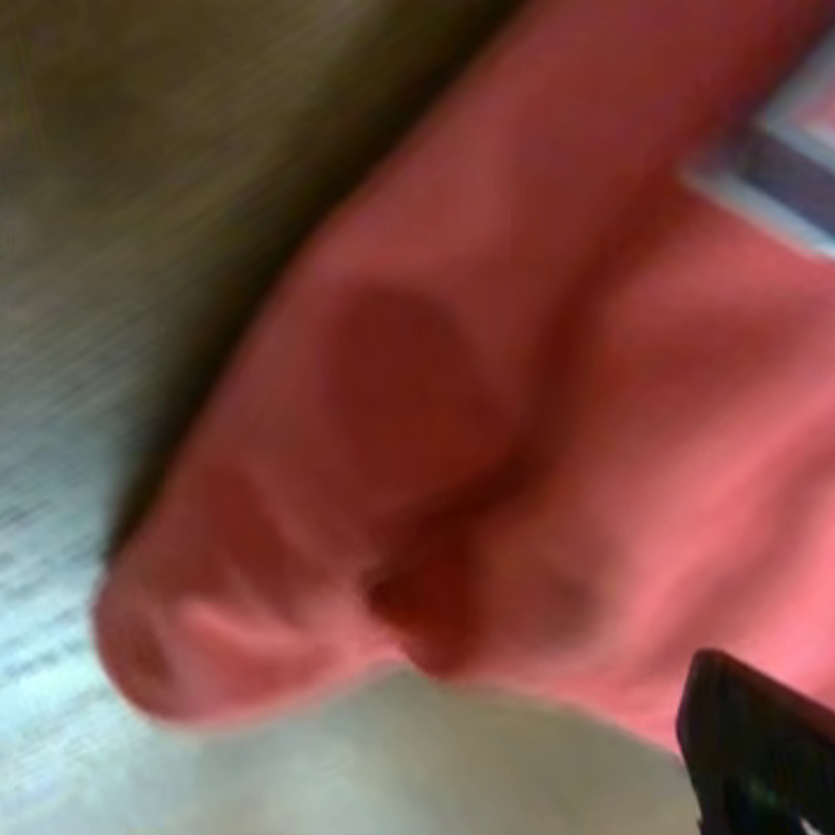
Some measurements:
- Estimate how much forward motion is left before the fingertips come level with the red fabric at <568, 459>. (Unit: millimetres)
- 46mm along the approach axis.
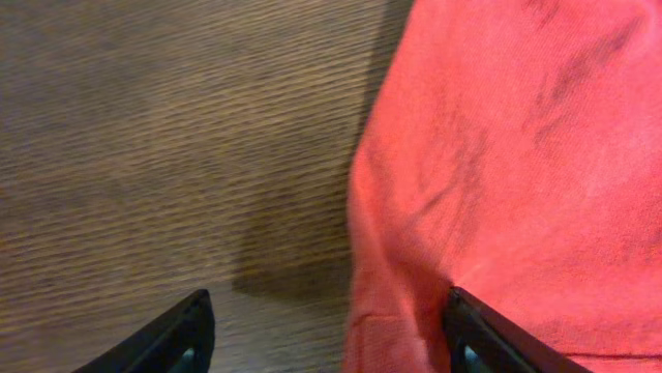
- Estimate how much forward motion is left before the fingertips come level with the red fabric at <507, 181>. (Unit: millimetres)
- 21mm along the approach axis.
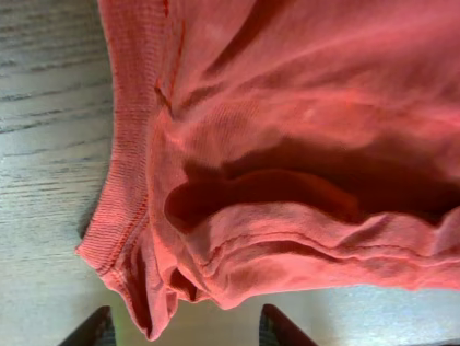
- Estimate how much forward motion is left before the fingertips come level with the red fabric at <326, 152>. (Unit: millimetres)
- 27mm along the approach axis.
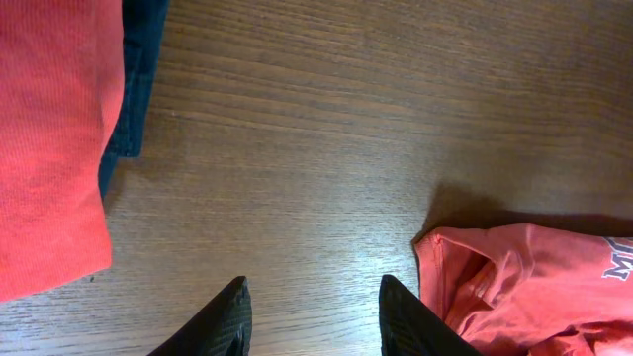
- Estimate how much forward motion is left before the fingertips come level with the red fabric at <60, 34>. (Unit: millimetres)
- 20mm along the approach axis.
